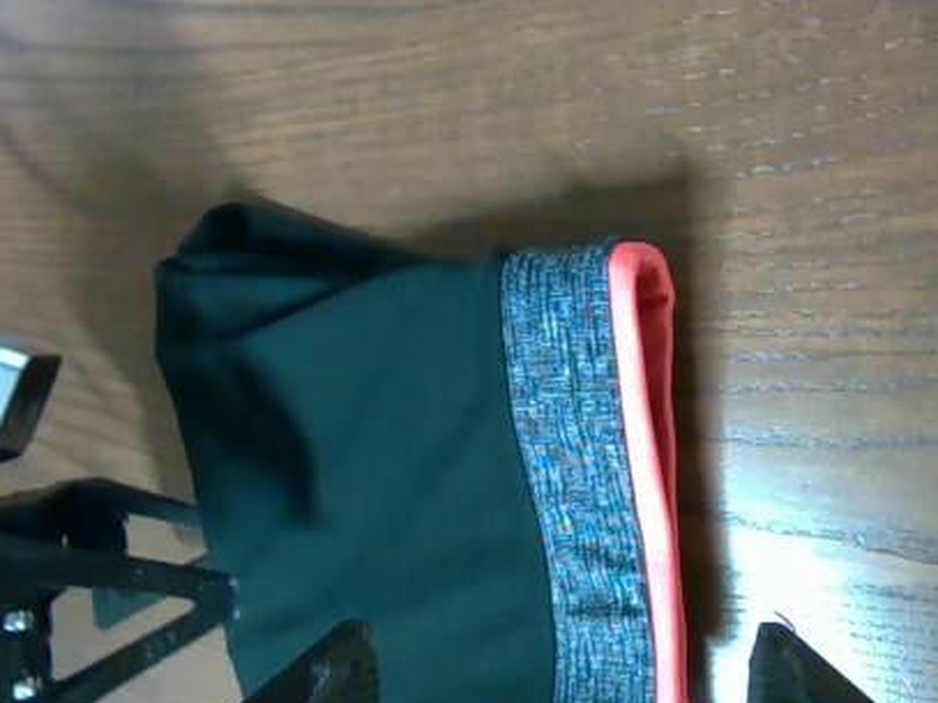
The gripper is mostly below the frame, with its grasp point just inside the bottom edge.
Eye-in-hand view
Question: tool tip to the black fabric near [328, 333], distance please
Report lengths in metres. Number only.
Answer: 0.205

